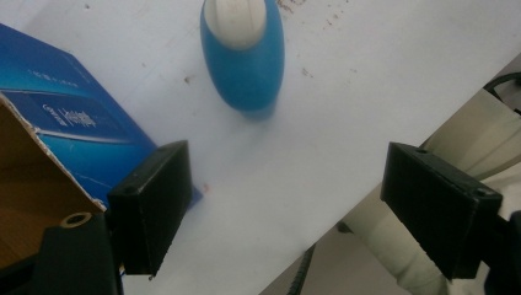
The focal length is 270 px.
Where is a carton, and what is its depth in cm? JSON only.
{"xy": [63, 123], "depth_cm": 20.6}
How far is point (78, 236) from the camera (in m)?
0.06
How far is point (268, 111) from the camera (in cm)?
32.7
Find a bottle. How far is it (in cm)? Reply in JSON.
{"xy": [242, 55], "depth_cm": 15.1}
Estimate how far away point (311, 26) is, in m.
0.32
